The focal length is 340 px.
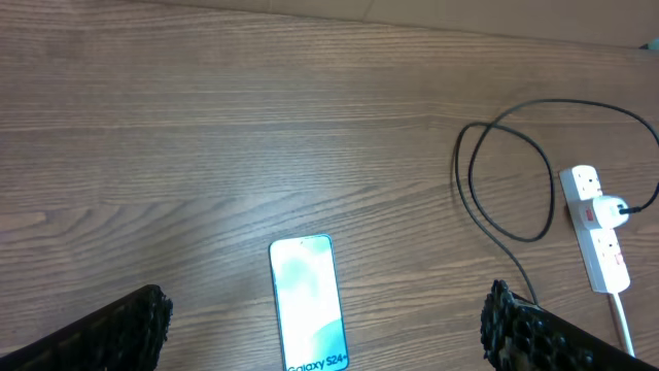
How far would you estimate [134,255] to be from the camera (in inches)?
13.95

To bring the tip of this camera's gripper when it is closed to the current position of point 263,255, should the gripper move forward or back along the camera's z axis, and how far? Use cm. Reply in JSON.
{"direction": "forward", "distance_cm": 30.0}

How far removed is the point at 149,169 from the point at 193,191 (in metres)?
0.053

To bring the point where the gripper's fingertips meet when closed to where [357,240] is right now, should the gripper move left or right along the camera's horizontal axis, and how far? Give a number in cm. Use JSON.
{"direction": "right", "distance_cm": 3.7}

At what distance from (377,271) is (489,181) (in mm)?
240

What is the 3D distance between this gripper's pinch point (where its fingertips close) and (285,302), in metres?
0.312

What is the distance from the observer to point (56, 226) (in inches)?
13.31

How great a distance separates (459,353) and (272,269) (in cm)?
28.0

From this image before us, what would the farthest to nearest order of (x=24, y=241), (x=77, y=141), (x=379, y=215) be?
1. (x=379, y=215)
2. (x=77, y=141)
3. (x=24, y=241)

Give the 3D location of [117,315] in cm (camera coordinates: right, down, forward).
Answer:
(-4.8, 2.9, 7.5)

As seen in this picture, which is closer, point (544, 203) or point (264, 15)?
point (264, 15)

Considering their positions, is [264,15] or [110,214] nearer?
[110,214]

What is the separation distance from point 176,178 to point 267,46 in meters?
0.215

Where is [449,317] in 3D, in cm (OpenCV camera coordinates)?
(16.2, 17.9, 45.4)

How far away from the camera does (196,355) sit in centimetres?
35.2

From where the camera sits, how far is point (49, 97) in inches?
14.20

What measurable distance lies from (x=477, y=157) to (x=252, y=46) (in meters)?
0.373

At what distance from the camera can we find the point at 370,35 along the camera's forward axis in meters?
0.513

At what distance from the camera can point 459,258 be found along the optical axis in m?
0.478

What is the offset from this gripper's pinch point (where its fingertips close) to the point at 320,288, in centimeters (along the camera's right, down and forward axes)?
(-1.1, 8.8, 30.5)

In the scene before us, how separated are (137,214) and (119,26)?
23.1 centimetres

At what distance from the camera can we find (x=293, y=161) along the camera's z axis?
431 millimetres

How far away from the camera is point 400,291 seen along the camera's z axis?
43.9 cm

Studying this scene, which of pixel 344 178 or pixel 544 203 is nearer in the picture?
pixel 344 178

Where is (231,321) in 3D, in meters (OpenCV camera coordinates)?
(-0.110, 0.149, 0.369)

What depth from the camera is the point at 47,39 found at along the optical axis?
1.220ft

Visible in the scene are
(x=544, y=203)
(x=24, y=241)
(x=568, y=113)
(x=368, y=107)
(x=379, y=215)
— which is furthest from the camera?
(x=568, y=113)
